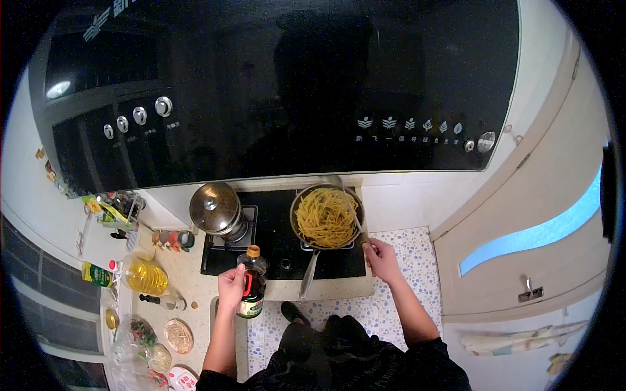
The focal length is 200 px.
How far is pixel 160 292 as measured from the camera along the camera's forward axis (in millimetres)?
713

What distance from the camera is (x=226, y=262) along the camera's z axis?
86.2cm

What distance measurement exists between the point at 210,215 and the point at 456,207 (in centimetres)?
165.6

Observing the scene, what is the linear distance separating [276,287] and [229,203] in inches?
15.94

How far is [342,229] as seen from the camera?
80.2 cm

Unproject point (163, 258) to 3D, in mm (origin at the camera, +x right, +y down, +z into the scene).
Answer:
(-802, 374, 860)

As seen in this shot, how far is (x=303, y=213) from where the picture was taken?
0.842 metres

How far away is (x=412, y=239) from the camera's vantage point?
1.645m

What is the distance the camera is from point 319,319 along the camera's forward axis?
52.25 inches

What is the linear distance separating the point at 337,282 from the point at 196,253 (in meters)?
0.709

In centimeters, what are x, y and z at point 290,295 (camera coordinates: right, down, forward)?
(-7.5, 43.6, 76.0)

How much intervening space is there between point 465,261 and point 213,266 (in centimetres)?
160.3

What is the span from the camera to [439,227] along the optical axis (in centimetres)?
155.1

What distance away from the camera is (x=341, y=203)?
856mm

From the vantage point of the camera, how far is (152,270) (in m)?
0.696

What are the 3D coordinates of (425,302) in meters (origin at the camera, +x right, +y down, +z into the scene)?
(1.012, 0.954, 1.316)
